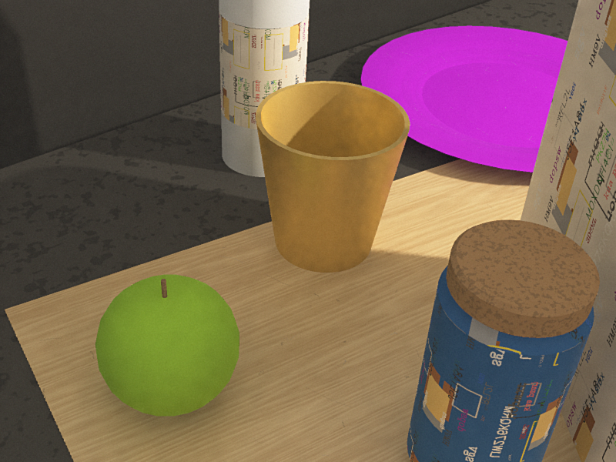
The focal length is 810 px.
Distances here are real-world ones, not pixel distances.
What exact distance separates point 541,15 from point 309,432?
1.968 feet

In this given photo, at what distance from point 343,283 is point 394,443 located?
12.1cm

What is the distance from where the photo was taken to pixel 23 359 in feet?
1.446

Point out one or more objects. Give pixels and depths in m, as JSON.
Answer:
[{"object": "plate", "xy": [472, 89], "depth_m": 0.699}]

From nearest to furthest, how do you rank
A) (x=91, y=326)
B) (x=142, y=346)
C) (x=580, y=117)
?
(x=142, y=346), (x=580, y=117), (x=91, y=326)

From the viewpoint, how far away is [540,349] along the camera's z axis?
311 mm

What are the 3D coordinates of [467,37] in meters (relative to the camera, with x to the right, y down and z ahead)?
(0.150, -0.183, 0.762)

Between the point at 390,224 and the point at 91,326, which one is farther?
the point at 390,224

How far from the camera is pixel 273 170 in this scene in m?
0.467

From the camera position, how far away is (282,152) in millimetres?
449

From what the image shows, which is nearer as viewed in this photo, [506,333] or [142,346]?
[506,333]

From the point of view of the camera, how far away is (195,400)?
389mm

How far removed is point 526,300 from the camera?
1.000ft

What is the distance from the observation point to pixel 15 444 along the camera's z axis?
1.304ft

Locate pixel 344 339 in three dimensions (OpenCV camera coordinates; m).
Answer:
(0.021, 0.062, 0.462)

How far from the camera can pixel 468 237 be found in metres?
0.334

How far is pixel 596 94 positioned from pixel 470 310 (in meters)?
0.138
